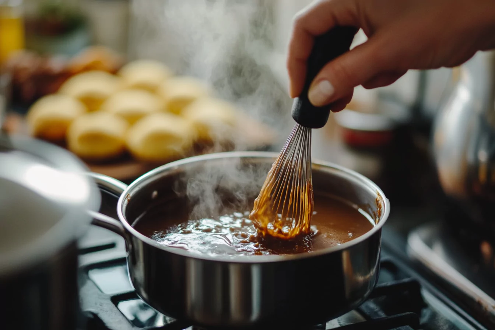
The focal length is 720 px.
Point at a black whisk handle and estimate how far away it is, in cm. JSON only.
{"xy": [315, 65], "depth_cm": 49.1}
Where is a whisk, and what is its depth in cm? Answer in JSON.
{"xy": [295, 153], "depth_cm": 53.4}
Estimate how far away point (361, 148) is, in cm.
80.0
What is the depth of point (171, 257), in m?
0.427
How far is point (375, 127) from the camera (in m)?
0.790
